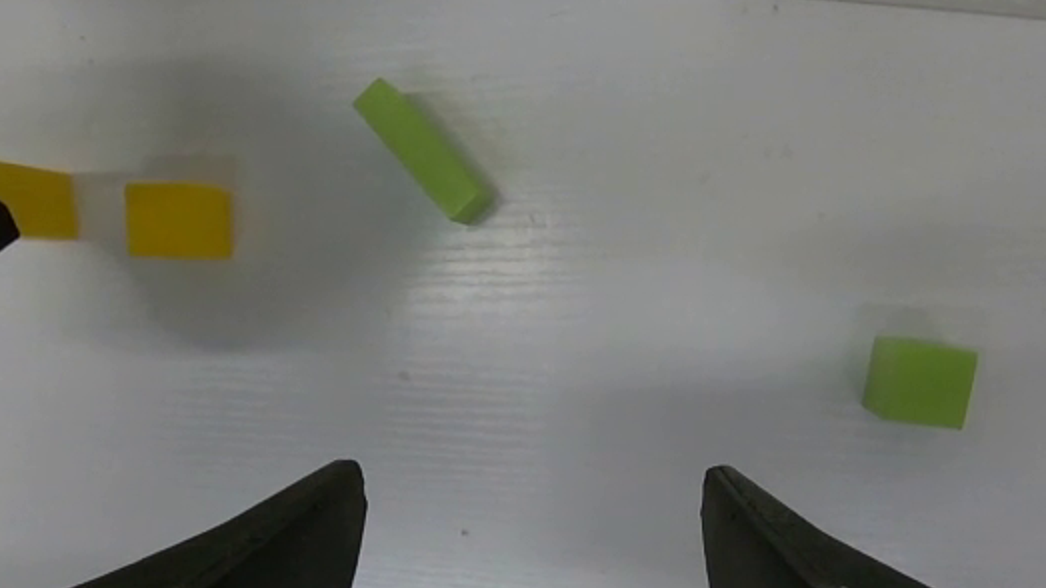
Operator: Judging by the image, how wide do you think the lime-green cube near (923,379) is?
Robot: 0.032 meters
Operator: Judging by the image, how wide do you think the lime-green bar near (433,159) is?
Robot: 0.015 meters
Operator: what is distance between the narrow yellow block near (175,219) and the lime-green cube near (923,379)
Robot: 0.251 meters
